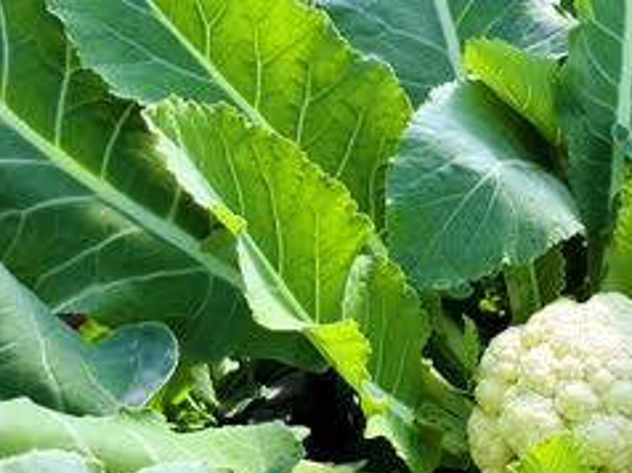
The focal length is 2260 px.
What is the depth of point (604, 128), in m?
1.387
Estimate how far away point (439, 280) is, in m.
1.295
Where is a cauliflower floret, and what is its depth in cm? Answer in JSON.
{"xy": [598, 399], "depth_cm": 129.4}
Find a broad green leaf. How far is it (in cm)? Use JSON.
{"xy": [304, 256], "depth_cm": 122.0}
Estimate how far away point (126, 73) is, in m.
1.285
